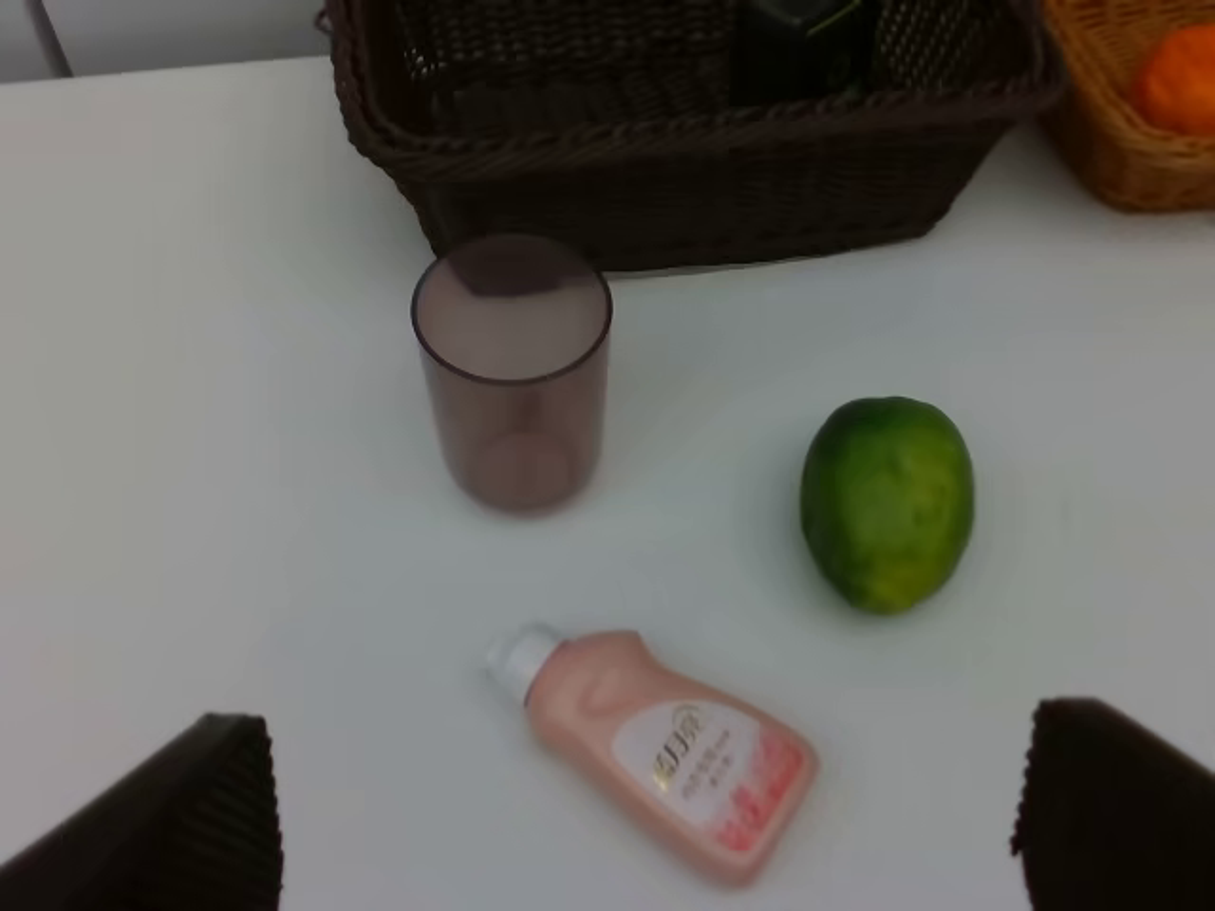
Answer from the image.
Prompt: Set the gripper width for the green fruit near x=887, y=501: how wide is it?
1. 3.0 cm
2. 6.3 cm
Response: 2. 6.3 cm

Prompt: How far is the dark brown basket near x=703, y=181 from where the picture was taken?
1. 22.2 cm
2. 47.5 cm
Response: 2. 47.5 cm

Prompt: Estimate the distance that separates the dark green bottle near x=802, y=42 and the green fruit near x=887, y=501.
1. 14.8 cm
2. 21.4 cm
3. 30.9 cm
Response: 2. 21.4 cm

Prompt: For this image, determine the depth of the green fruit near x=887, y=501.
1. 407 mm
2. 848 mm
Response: 1. 407 mm

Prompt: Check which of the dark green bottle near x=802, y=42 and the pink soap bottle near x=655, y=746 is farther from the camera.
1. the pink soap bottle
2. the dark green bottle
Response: 2. the dark green bottle

